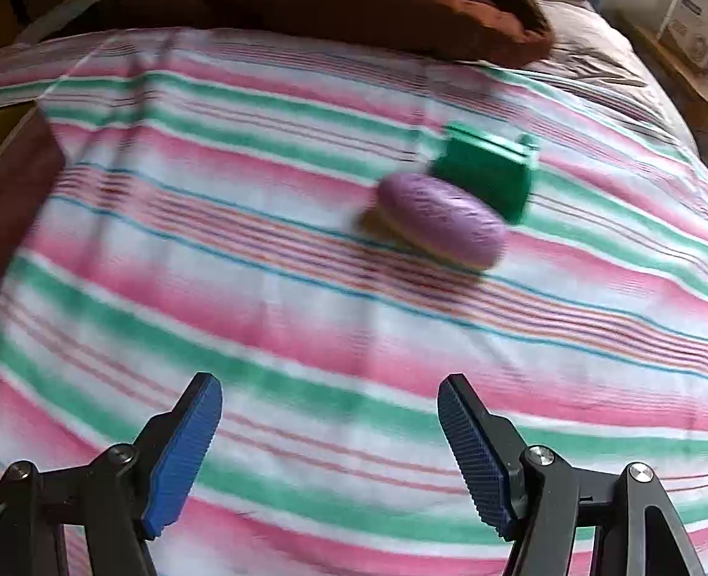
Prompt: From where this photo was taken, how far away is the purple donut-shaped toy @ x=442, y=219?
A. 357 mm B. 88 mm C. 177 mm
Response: C

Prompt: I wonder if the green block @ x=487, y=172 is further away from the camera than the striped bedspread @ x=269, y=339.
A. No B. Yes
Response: B

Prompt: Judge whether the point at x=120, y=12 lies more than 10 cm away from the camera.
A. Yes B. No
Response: A

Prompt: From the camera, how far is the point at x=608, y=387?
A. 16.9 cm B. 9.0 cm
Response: A

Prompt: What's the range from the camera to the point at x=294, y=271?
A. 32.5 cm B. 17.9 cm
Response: B

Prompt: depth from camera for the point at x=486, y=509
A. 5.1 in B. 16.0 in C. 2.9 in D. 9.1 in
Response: C

